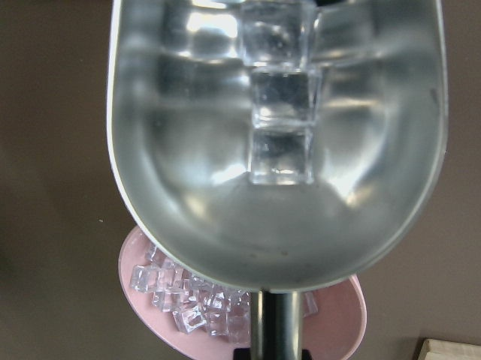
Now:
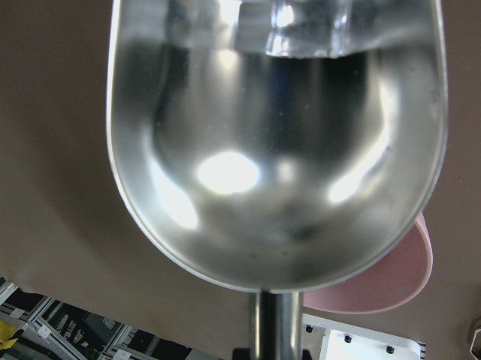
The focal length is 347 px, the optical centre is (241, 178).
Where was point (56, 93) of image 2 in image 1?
out of view
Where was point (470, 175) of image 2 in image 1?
hidden
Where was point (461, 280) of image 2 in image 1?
[381, 336]
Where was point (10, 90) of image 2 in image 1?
out of view
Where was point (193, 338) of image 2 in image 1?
out of view
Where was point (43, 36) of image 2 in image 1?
out of view
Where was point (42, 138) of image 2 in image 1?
out of view
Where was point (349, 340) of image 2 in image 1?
out of view
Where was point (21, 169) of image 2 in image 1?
out of view
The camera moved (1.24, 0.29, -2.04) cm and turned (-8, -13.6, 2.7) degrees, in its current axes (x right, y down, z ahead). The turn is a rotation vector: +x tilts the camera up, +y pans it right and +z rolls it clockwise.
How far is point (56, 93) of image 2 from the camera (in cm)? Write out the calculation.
Same point in image 1: out of view, so can't triangulate
Estimated depth ~ 45.0 cm
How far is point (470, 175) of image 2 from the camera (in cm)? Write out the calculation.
Same point in image 1: hidden, so can't triangulate
Estimated depth ~ 30.0 cm
